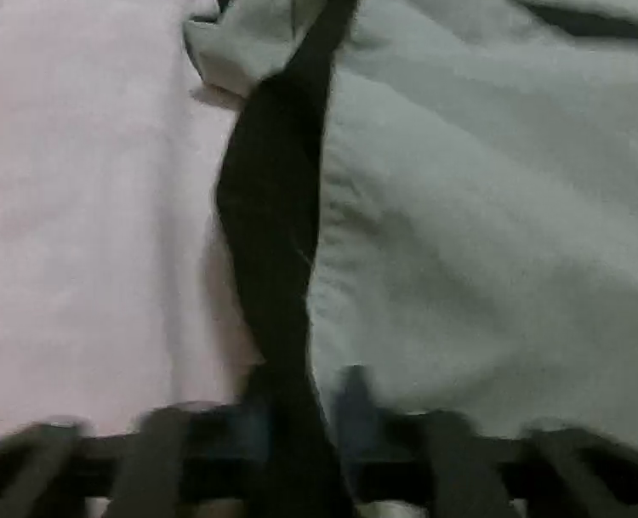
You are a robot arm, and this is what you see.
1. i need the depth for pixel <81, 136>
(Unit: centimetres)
Its depth is about 21.9cm.
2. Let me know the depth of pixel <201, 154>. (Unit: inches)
It's roughly 8.9in from the lens.
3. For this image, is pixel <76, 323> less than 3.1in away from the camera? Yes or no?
no
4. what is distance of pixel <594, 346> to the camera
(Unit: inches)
Roughly 6.4in from the viewpoint.
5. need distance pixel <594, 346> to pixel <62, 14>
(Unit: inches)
Around 10.3in, point to point.
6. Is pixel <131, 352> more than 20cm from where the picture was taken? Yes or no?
no
